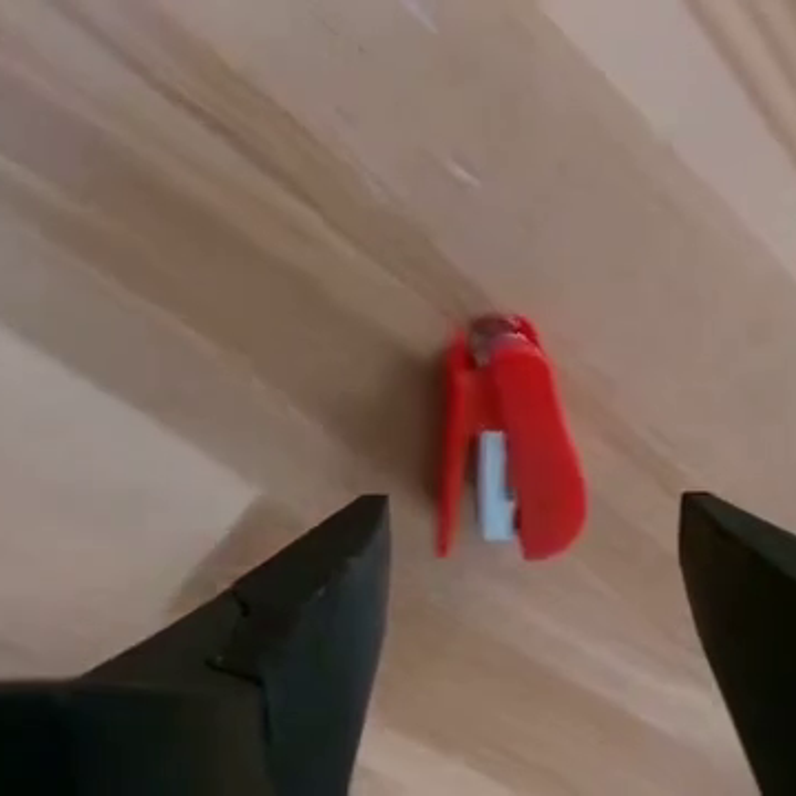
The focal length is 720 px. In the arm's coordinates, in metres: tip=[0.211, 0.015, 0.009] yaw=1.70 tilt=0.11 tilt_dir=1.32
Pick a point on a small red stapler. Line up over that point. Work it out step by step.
Small red stapler: at (509, 452)
Going straight down, the gripper lands at: (528, 469)
Gap right in the image ≈ -0.004 m
Gap up in the image ≈ 0.002 m
Image right, in the arm's axes = (cos(yaw), sin(yaw)) = (cos(1.70), sin(1.70)) = (-0.129, 0.992)
Image up, in the arm's axes = (-sin(yaw), cos(yaw)) = (-0.992, -0.129)
Move = gap right × image right + gap up × image up = -0.004 × (-0.129, 0.992) + 0.002 × (-0.992, -0.129) = (-0.001, -0.004) m
Goal = tip + move = (0.211, 0.015) + (-0.001, -0.004) = (0.210, 0.011) m
Length of the move = √((-0.001)² + (-0.004)²) = 0.004 m
Lined up before moving (within 0.02 m)? 0.004 < 0.02, so yes
